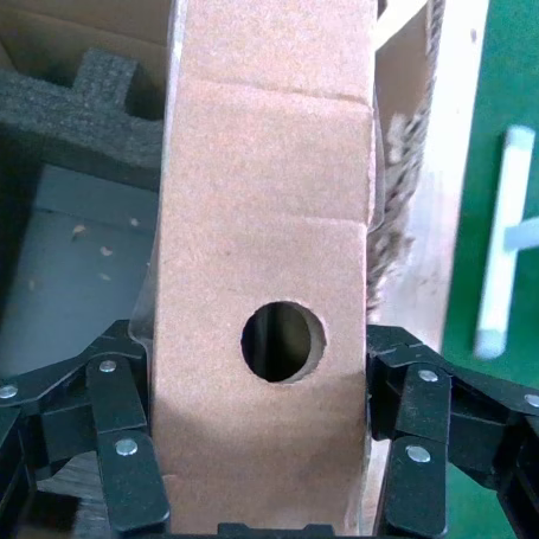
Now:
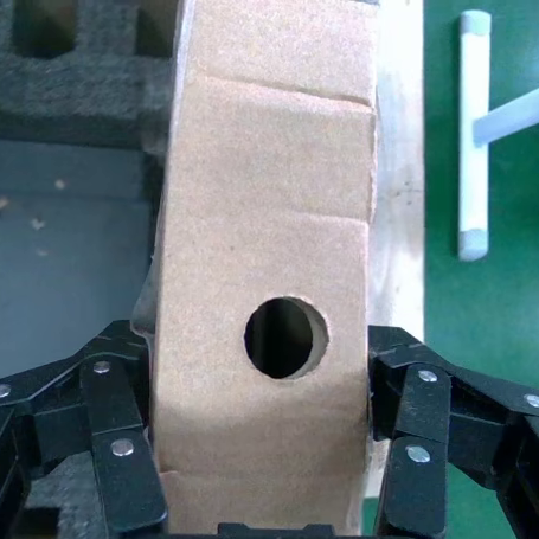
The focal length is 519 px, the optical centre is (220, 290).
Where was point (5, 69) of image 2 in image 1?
[115, 123]
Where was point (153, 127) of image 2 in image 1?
hidden
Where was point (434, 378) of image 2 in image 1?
on the gripper
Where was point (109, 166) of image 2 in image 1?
hidden
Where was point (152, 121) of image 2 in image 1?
hidden
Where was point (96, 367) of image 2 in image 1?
on the gripper
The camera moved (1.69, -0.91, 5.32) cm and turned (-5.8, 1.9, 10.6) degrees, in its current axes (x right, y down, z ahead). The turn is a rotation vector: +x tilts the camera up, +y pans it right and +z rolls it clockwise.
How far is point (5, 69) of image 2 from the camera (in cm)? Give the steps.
Same point in image 1: (115, 123)
Lens distortion: small
Without the rotation = (115, 123) rotated by (5.8, -1.9, -10.6) degrees = (57, 87)
Disparity in x = 57 - 5 = 52 px
Pixels from centre = 57 - 220 = -163 px
Depth = (focal length · move right - pixels from centre · move ahead) / disparity = (519 · 1.69 - (-163) · 5.32) / 52 = (877.11 - (-867.16)) / 52 = 1744.27 / 52 = 33.5 cm
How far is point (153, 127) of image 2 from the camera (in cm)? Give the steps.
Same point in image 1: hidden, so can't triangulate
Estimated depth ≈ 34.9 cm
